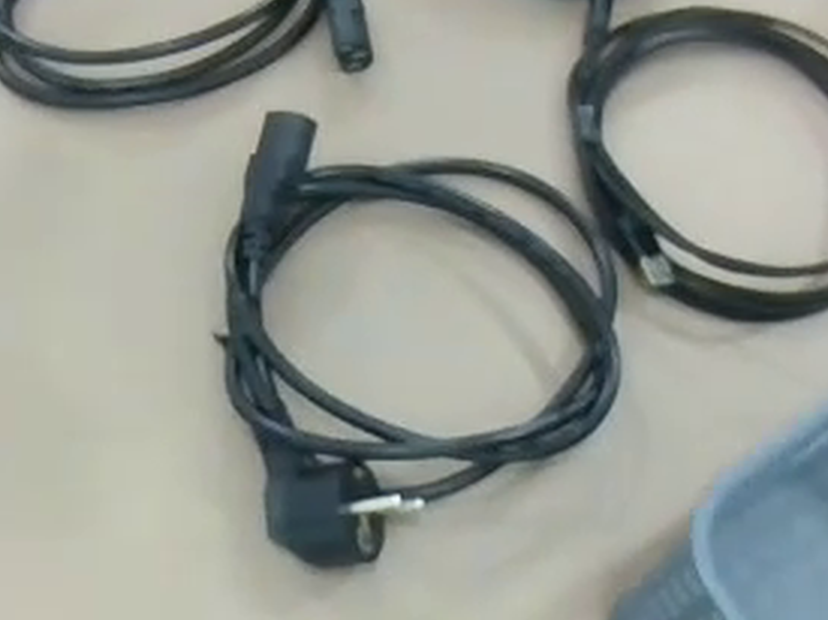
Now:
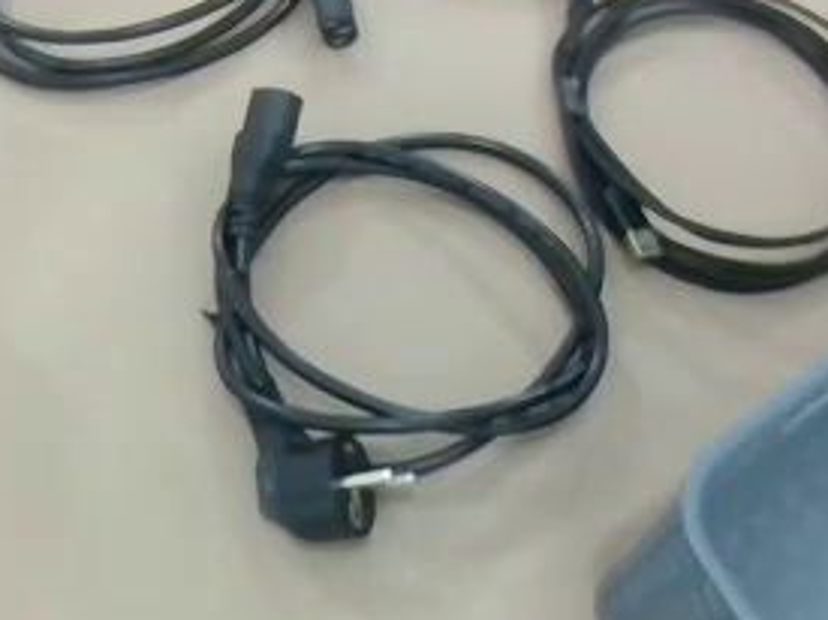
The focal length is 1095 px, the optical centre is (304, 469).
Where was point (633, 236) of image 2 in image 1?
[646, 263]
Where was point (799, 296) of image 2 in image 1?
[811, 326]
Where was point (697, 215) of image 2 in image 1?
[710, 243]
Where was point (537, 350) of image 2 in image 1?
[548, 377]
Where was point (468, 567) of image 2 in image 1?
[476, 593]
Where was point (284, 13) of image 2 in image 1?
[299, 36]
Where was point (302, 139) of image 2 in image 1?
[316, 163]
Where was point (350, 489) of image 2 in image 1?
[359, 514]
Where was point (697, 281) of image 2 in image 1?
[709, 309]
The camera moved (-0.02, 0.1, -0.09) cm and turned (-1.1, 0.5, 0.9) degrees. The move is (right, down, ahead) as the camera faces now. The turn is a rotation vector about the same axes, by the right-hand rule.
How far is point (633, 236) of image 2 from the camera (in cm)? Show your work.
In image 1: (646, 263)
Lens distortion: too large to triangulate
Depth: about 42.3 cm
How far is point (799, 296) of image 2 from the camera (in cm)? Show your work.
In image 1: (811, 326)
Lens distortion: too large to triangulate
Depth: about 43.4 cm
